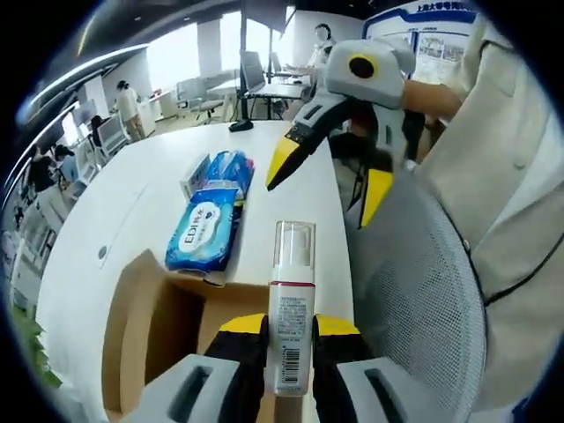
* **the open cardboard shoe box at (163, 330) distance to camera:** 17.0 centimetres
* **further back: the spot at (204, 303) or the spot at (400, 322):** the spot at (204, 303)
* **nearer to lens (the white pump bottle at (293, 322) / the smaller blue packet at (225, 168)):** the white pump bottle
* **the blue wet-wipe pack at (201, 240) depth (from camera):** 28.2 centimetres
